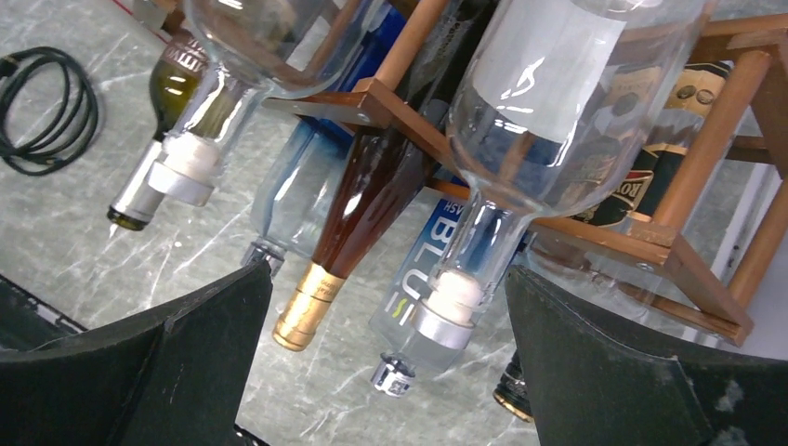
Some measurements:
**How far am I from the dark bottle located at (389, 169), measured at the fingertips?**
Approximately 136 millimetres.

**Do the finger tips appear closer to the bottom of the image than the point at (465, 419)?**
No.

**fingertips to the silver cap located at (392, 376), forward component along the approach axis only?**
About 31 millimetres along the axis.

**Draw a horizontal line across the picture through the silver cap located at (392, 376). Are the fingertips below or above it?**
The fingertips appear above the silver cap located at (392, 376) in the picture.

